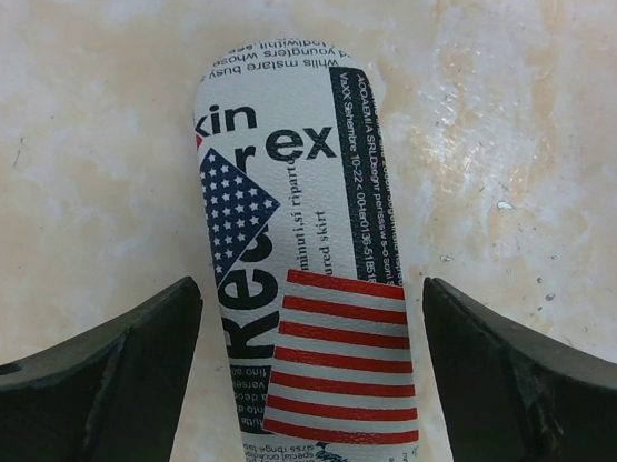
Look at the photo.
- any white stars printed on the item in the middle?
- Yes, on a blue patch
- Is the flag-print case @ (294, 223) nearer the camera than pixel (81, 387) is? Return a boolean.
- False
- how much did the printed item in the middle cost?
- Can't tell from a photo
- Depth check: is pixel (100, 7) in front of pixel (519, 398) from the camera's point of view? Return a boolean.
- False
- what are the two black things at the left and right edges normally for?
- Gripping and picking up objects
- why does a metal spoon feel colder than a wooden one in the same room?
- Metal conducts heat away from your hand faster than wood does.
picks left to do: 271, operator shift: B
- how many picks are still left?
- There are 271 picks left.
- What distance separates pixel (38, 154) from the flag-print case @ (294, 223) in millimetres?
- Around 116 millimetres.
